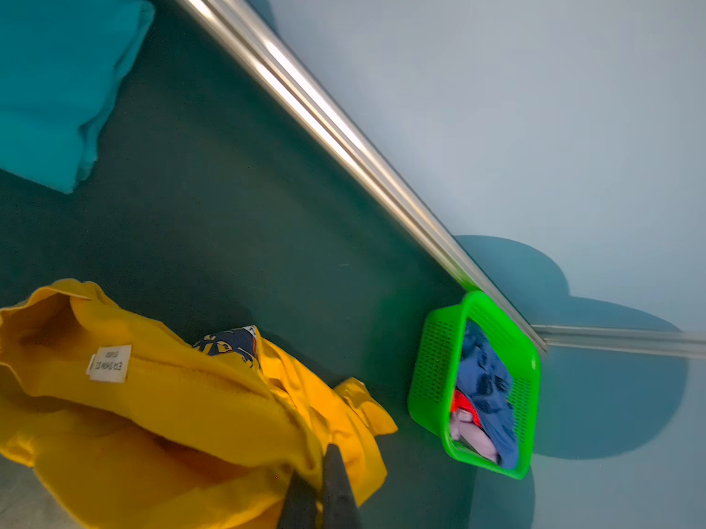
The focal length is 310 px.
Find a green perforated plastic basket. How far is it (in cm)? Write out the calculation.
Pixel: (432, 387)
Edges: (462, 461), (496, 305)
Size in the image = √((496 - 462)² + (461 - 305)²) = 160 px
Physical size ≈ 25.4 cm
Depth = focal length × physical size / size in the image = 310 × 25.4 / 160 = 49.2 cm
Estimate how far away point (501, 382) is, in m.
0.568
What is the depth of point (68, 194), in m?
0.277
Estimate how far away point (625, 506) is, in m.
0.559
